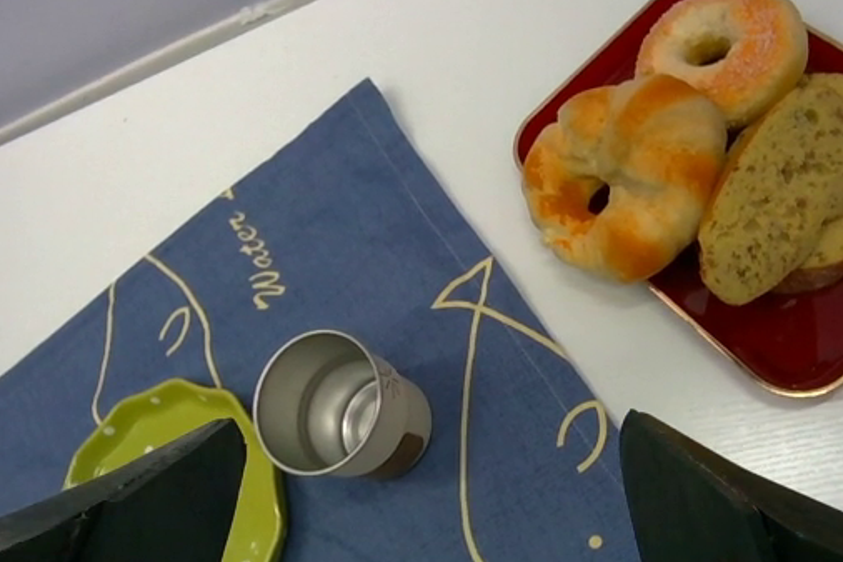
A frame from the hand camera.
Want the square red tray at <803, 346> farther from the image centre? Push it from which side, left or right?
left
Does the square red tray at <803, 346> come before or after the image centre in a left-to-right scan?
after
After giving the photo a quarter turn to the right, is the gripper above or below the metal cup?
below
